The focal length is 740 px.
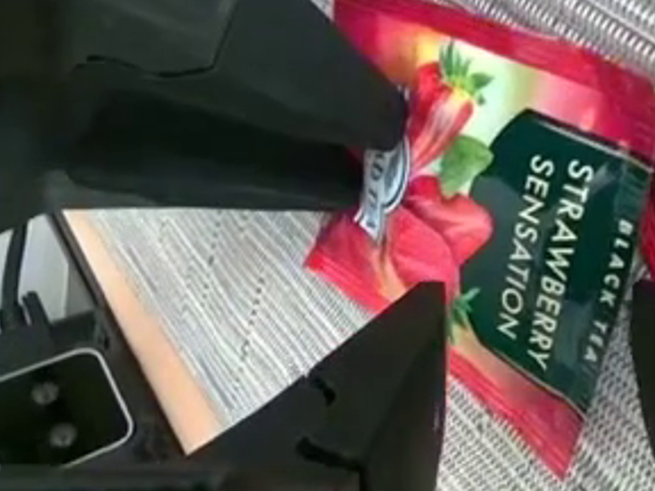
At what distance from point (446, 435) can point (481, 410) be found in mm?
13

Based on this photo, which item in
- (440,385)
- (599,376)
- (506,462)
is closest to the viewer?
(440,385)

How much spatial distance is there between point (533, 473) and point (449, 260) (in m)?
0.042

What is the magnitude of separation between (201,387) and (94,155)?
124 mm

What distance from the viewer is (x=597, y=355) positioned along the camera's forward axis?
0.369 feet

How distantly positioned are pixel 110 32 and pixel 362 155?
0.059 metres

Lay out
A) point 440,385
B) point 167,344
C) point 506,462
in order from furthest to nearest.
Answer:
point 167,344, point 506,462, point 440,385

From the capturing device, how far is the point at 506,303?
0.127m

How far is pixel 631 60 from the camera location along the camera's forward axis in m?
0.097

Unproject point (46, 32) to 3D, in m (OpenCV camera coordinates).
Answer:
(-0.040, -0.031, 0.115)

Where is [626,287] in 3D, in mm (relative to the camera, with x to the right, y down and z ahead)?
(45, 7, 105)

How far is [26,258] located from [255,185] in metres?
0.221

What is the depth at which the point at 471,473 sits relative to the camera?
147 millimetres

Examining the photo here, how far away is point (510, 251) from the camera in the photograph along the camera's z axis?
4.84 inches

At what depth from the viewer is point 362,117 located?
0.444 feet

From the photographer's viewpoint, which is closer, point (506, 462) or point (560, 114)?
point (560, 114)

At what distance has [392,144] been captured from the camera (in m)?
0.141

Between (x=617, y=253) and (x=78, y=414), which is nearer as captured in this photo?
(x=617, y=253)

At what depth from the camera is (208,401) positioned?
25.7 cm

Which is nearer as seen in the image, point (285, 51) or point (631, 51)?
point (631, 51)

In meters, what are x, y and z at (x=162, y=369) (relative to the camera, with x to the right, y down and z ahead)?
(-0.057, 0.044, 0.288)

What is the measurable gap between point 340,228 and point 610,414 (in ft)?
0.241

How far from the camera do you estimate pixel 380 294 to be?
157 millimetres
